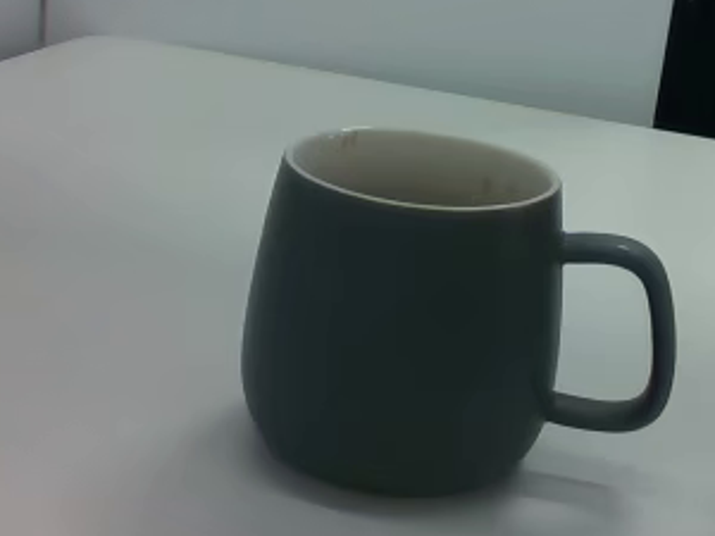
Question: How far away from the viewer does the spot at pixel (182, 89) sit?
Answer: 850 millimeters

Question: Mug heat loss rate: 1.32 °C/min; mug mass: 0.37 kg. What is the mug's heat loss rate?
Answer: 1.32 °C/min

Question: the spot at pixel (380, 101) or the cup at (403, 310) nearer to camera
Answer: the cup at (403, 310)

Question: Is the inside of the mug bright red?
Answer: No, it's whitish.

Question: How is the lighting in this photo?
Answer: The lighting is fairly dim, leaving the near side of the mug in shadow.

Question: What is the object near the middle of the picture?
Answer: It is a dark grey-green mug with a handle.

